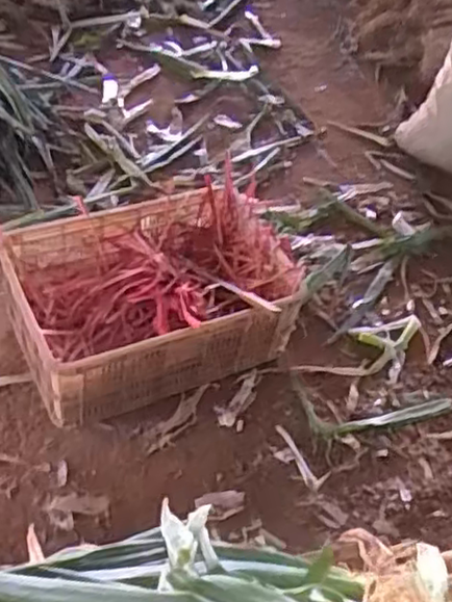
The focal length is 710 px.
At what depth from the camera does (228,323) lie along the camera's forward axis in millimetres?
1488

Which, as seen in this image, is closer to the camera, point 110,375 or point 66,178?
point 110,375

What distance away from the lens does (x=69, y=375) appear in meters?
1.372

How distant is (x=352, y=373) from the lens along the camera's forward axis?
171.4 centimetres

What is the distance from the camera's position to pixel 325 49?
254.0 centimetres

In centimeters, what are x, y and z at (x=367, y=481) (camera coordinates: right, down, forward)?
(30.6, 39.2, 153.6)

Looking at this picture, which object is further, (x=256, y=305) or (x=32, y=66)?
(x=32, y=66)

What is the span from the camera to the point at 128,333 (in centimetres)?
156.5

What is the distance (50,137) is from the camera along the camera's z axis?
210.6 centimetres

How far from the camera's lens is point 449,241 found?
6.558ft

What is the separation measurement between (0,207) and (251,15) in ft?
3.961

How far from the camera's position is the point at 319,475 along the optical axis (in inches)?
60.47

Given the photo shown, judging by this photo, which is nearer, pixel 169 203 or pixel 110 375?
pixel 110 375

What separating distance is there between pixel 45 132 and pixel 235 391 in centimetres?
99.2

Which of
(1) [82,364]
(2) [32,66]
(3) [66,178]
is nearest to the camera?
(1) [82,364]

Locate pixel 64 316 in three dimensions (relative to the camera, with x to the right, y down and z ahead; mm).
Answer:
(-362, 35, 1597)

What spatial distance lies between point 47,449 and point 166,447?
25.4cm

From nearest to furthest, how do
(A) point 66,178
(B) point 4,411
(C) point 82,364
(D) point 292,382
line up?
1. (C) point 82,364
2. (B) point 4,411
3. (D) point 292,382
4. (A) point 66,178

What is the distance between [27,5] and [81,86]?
0.702m

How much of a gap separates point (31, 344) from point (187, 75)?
127.3 centimetres

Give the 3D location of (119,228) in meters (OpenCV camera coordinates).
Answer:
(-0.245, -0.168, 1.643)

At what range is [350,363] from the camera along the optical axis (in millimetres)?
1728

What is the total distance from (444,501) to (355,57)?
1.659 meters
